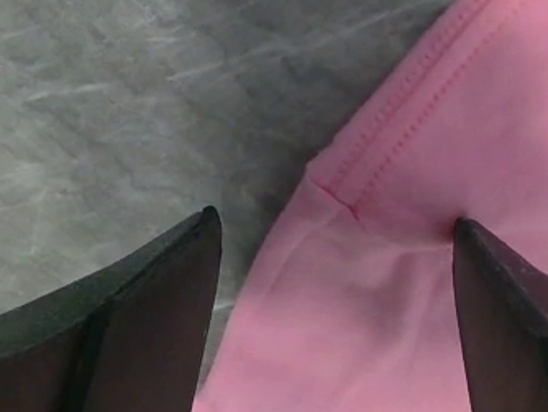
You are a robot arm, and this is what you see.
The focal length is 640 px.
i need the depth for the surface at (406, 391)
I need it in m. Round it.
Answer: 0.19 meters, roughly.
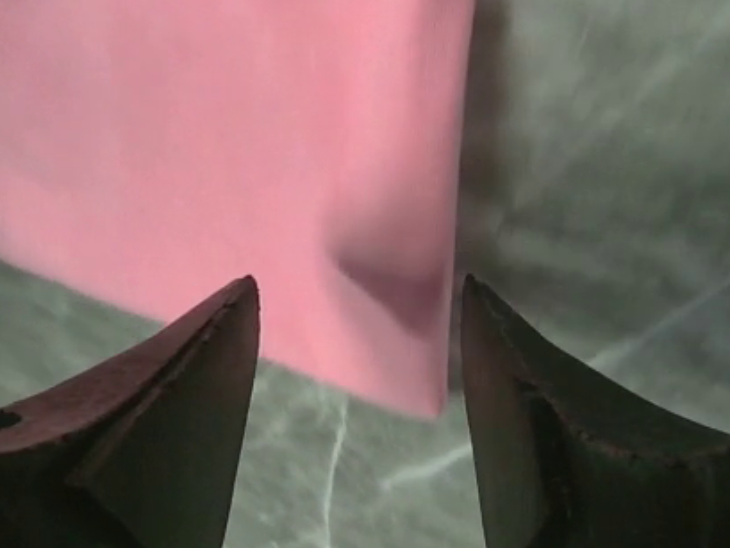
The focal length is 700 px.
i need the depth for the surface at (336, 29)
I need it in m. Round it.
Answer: 0.14 meters, roughly.
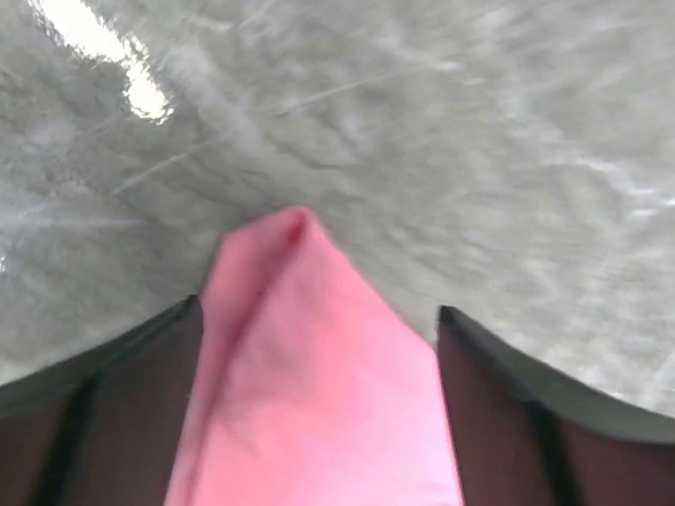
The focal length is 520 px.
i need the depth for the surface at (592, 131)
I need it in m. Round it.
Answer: 0.29 meters, roughly.
